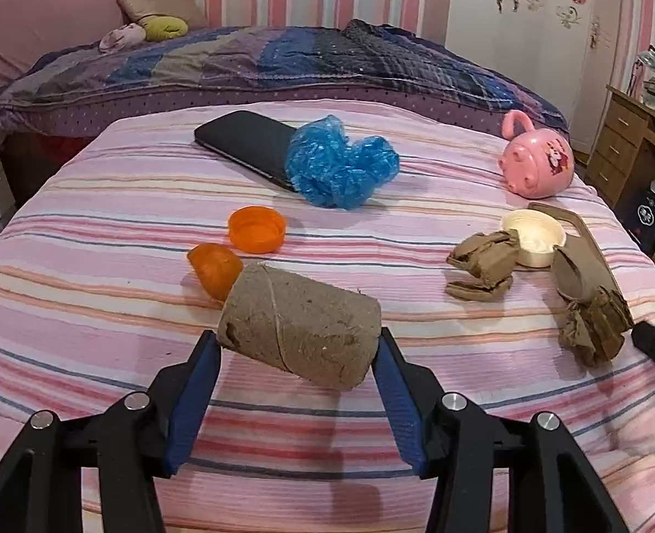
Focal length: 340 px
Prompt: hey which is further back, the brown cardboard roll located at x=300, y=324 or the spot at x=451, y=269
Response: Farther: the spot at x=451, y=269

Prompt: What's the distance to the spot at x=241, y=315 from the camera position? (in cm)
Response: About 10.9 centimeters from the camera.

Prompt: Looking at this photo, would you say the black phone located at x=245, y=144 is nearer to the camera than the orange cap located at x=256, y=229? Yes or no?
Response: No

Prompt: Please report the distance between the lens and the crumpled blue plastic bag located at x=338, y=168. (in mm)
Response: 246 millimeters.

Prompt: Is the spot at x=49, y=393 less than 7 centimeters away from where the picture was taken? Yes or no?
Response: No

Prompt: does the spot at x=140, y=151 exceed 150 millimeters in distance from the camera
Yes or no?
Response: Yes

